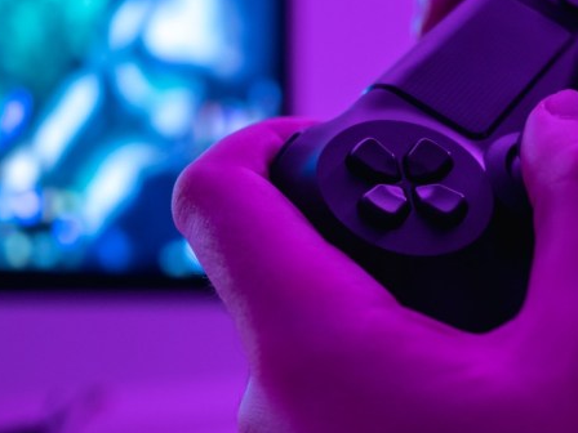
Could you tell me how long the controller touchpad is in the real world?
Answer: It's 5.0 cm long.
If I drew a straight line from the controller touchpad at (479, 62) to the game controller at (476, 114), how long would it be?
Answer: Around 2.7 cm.
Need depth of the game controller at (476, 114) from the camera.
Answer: 32.7 cm from the camera.
